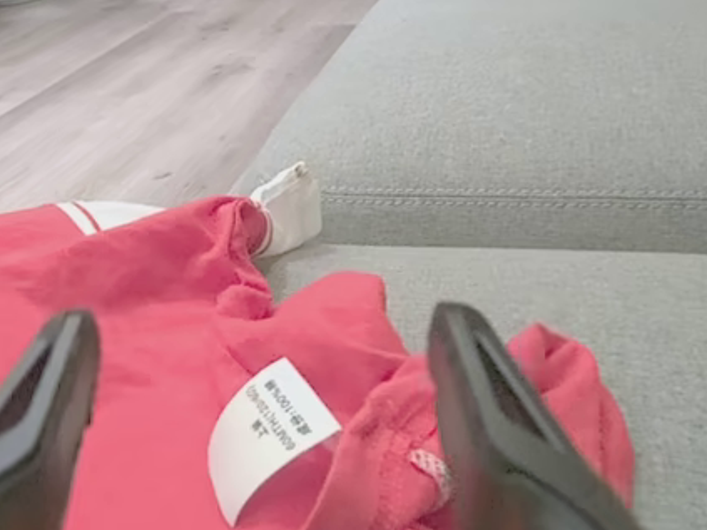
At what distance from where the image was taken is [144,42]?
2.358 meters

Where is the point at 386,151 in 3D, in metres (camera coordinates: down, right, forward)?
(-0.078, 0.022, 0.571)

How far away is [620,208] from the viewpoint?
519 mm

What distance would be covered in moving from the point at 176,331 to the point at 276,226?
11.8 cm

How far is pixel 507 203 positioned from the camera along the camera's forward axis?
536 millimetres

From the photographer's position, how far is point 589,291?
13.80 inches

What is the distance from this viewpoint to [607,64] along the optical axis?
62.8 centimetres

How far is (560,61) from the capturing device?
643 mm

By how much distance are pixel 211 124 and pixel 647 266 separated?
140.9 cm

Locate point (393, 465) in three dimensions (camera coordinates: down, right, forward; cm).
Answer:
(4.6, 0.9, 19.0)

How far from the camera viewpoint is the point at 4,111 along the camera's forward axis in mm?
1877

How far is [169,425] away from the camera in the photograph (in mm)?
234

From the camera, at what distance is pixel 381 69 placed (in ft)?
2.257

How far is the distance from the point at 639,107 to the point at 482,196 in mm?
126

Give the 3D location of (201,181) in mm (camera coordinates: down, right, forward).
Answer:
(-146, -267, 1423)
